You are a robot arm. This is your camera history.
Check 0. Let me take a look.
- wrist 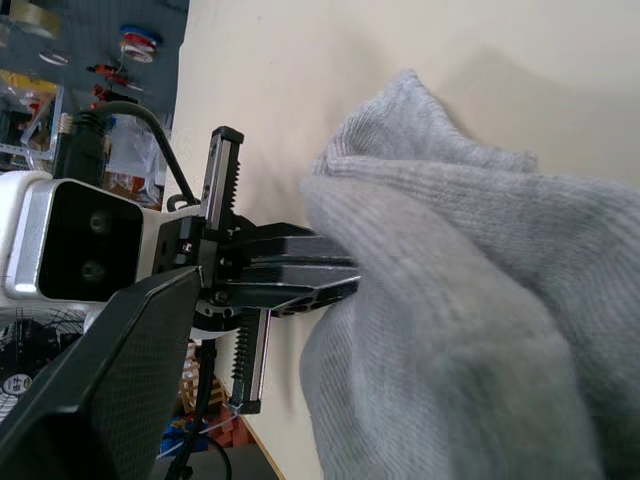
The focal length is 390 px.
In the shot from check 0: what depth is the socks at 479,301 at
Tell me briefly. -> Somewhere near 7 cm.
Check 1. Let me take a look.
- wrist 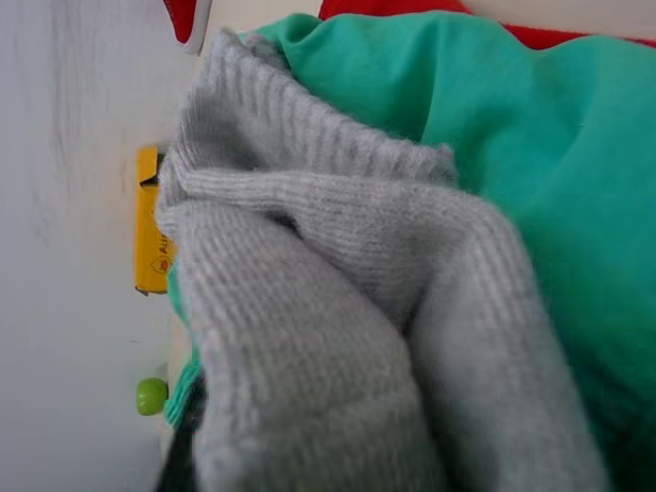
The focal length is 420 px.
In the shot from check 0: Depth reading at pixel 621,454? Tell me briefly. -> The camera is 7 cm from pixel 621,454.
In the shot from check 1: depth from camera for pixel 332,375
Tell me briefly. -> Looks like 8 cm.
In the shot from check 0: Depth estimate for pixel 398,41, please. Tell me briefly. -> 16 cm or so.
